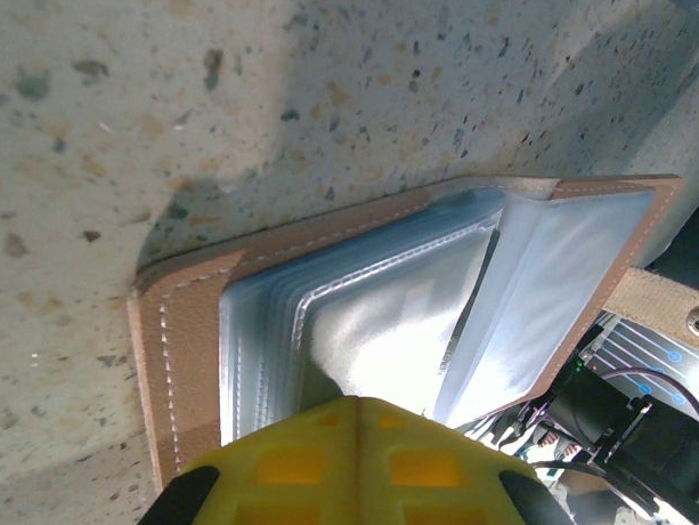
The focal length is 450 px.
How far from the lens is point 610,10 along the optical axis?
0.103 metres

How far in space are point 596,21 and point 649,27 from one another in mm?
39

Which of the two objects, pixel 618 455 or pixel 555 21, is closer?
pixel 555 21

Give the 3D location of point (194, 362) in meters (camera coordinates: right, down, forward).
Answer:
(-0.024, 0.015, 0.069)

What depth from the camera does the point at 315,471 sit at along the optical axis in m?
0.070

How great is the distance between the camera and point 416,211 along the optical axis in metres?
0.090

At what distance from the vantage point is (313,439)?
71 millimetres

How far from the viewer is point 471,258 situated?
0.097 metres

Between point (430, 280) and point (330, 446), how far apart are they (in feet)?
0.122

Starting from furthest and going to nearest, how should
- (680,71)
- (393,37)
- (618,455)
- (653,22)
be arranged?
(618,455) → (680,71) → (653,22) → (393,37)

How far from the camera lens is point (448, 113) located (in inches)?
3.26

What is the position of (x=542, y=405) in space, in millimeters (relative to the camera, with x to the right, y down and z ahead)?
(191, 142, 438)

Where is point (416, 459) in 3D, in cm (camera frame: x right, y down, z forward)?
(1.1, 3.1, 7.0)

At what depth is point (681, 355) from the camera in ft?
2.135

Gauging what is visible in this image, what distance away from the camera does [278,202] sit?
0.219ft

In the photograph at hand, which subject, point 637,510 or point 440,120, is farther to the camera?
point 637,510

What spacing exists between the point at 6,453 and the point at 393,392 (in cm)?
7.4

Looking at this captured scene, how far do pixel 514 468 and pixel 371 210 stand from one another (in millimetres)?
47

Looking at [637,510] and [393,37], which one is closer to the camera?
[393,37]

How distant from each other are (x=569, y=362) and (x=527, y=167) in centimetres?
38.0

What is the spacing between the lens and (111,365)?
63mm

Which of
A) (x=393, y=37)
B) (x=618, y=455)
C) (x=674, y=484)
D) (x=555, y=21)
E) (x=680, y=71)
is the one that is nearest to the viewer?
(x=393, y=37)

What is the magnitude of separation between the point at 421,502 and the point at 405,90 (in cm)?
6.0
